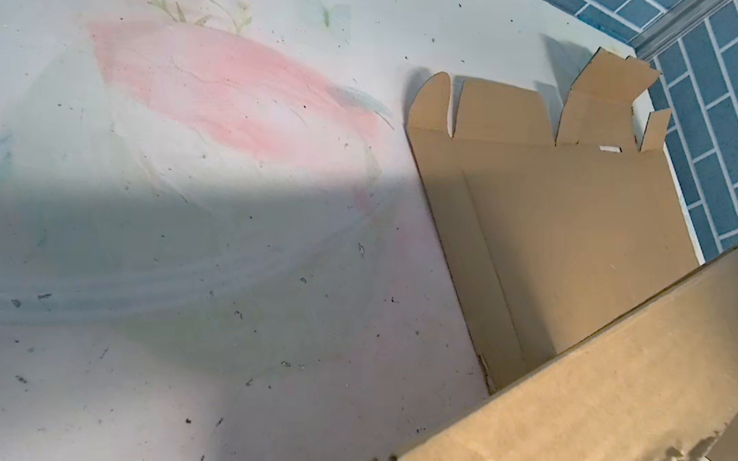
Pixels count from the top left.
**Question:** What is the distance between the camera and the surface at (484, 181)? Tell me briefly.
**Answer:** Its depth is about 40.3 centimeters.

**Question:** Depth estimate for the surface at (297, 214), please. Tell me briefly.
**Answer:** Looks like 29.6 centimeters.

**Question:** What is the depth value of the surface at (643, 124)? Tell me briefly.
**Answer:** About 66.6 centimeters.

**Question:** i need the depth for the surface at (2, 237)
Tell me briefly.
**Answer:** Approximately 22.0 centimeters.

**Question:** Which has the larger distance to the camera, the surface at (101, 437) or the surface at (192, 267)? Tell me briefly.
**Answer:** The surface at (192, 267) is deeper.

**Question:** Could you work out the distance between the surface at (2, 237) and the surface at (171, 82)? Tell me briefly.
**Answer:** About 11.2 centimeters, straight-line.

